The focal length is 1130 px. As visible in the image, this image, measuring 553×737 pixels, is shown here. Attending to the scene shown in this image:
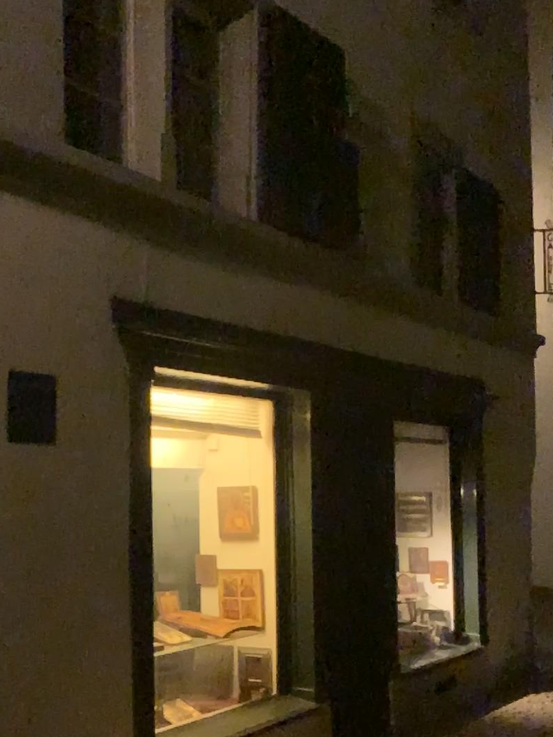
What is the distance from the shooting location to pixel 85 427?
4.75 metres

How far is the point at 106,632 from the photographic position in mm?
4720

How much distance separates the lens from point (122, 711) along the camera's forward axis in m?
4.71

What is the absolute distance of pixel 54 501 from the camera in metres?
4.57

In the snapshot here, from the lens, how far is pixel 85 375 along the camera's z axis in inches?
188

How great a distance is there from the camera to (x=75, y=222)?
4757 mm

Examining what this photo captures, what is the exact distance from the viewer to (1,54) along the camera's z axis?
4.45 meters

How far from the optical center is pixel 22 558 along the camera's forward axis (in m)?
4.37
